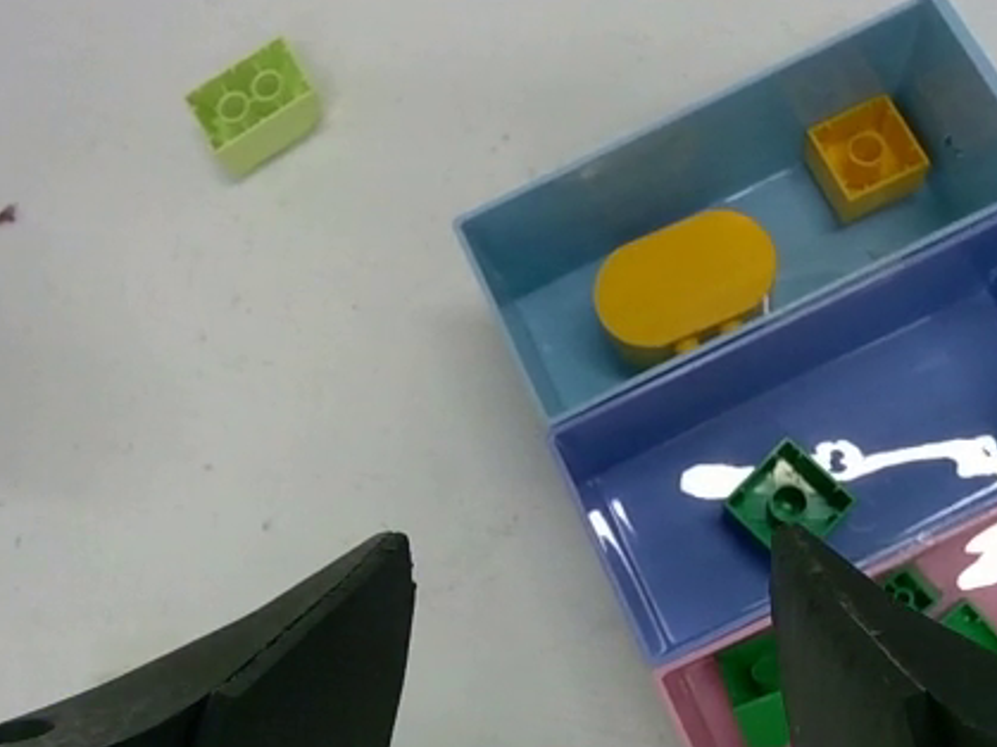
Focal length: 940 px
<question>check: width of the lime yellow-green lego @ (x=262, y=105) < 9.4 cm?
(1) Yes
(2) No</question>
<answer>(1) Yes</answer>
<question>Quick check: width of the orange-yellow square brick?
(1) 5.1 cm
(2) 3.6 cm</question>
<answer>(2) 3.6 cm</answer>
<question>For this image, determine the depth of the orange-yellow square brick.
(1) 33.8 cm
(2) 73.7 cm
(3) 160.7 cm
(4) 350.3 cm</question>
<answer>(1) 33.8 cm</answer>
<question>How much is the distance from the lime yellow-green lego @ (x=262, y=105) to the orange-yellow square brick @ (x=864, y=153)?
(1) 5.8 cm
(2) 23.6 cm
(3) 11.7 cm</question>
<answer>(2) 23.6 cm</answer>
